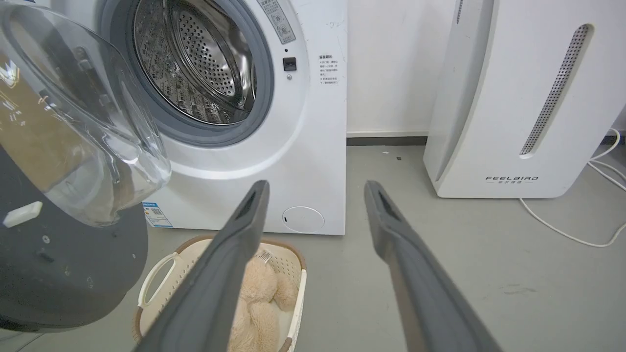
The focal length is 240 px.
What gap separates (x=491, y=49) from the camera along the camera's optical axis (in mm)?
481

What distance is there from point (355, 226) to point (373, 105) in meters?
0.493

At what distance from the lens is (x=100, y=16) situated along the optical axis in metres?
0.406

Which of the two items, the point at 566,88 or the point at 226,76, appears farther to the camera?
the point at 226,76

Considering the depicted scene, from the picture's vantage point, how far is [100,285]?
21.8 centimetres

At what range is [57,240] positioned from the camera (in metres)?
0.186

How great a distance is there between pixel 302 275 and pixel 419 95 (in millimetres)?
787

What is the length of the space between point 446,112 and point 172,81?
2.698 feet

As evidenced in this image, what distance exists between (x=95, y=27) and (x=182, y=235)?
56.7 cm

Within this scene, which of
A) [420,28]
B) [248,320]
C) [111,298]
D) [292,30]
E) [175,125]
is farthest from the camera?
[420,28]

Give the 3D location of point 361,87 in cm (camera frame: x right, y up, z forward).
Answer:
(19.1, 32.2, 91.3)

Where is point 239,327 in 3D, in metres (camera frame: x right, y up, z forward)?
(-0.129, -0.279, 0.427)

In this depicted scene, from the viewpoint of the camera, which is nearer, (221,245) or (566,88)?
(221,245)

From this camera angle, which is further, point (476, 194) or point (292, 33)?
point (476, 194)

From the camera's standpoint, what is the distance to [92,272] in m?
0.212

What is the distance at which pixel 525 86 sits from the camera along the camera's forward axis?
0.512 m

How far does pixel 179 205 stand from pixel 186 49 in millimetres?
510

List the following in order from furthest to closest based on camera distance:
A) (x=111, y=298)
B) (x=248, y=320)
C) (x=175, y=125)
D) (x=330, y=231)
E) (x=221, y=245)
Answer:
(x=330, y=231)
(x=175, y=125)
(x=248, y=320)
(x=111, y=298)
(x=221, y=245)

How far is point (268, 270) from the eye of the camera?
1.710 feet

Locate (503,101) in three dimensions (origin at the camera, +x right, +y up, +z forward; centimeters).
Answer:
(44.1, 16.3, 54.0)

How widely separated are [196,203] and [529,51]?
840 mm

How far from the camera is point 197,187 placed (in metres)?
0.609

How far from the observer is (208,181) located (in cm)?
59.0
